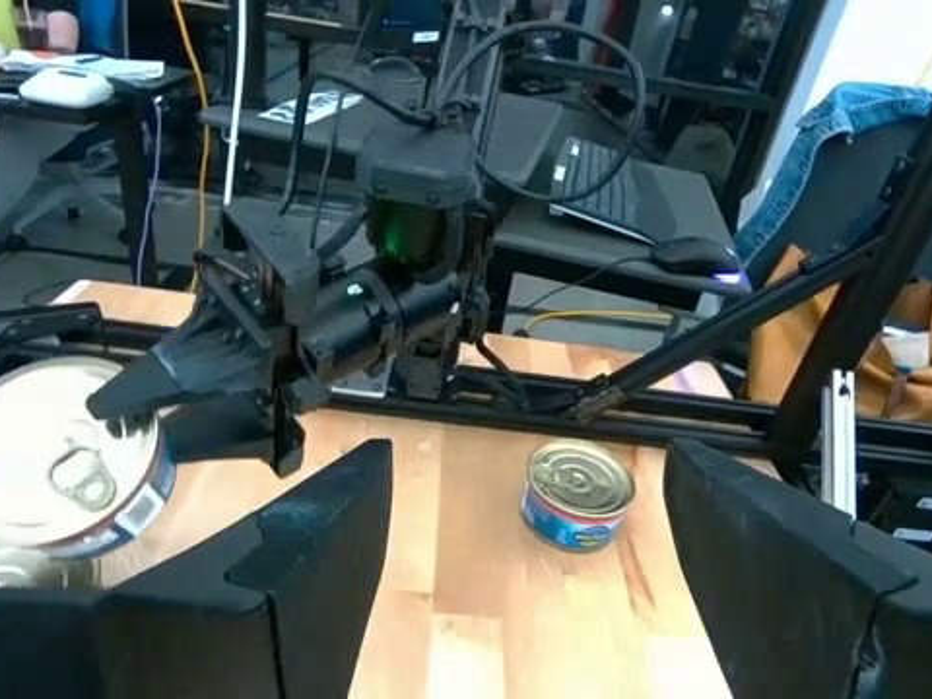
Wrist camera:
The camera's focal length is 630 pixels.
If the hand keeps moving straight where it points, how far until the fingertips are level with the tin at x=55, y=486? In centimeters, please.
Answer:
14.1 centimeters.
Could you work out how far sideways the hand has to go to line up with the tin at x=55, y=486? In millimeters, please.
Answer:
196 millimeters to the left.
